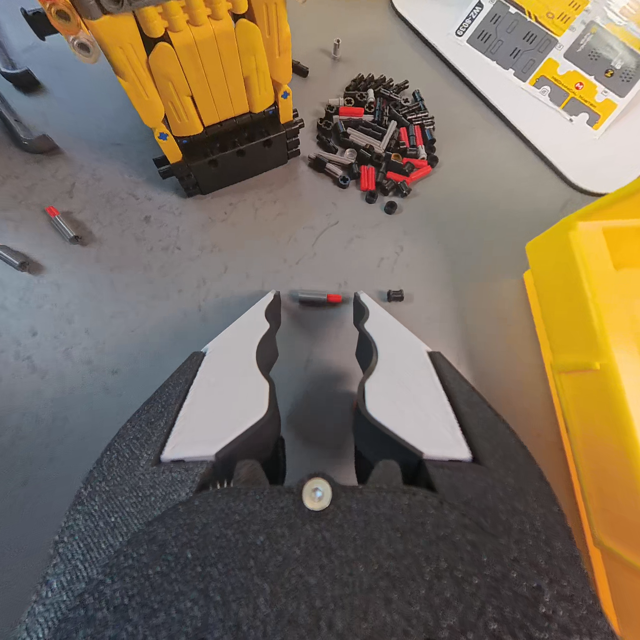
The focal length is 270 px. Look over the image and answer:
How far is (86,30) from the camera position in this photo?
86mm

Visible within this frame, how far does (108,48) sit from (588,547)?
0.305 metres

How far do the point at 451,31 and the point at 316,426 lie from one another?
0.287 m

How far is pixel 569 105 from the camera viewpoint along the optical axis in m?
0.187

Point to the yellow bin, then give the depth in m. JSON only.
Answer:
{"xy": [588, 346], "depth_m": 0.113}

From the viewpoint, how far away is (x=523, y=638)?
37mm

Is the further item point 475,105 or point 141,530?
point 475,105

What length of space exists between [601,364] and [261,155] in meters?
0.192

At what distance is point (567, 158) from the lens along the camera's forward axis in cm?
18.2

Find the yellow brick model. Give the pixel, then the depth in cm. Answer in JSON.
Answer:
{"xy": [207, 86], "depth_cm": 11.7}

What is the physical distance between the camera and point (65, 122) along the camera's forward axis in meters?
0.167

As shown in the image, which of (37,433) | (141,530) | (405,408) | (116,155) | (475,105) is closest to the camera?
(141,530)

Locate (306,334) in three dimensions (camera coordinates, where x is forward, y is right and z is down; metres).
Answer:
(0.153, -0.008, 0.008)

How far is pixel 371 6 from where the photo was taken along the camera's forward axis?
0.658 feet

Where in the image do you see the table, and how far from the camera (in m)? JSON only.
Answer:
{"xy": [242, 249], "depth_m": 0.160}

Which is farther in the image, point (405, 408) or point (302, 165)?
point (302, 165)

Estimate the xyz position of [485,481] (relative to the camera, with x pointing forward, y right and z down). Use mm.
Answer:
(57, 35, 34)

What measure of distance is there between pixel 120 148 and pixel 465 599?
0.242m

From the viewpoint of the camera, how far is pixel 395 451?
0.216ft

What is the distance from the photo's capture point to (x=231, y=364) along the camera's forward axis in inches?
3.44
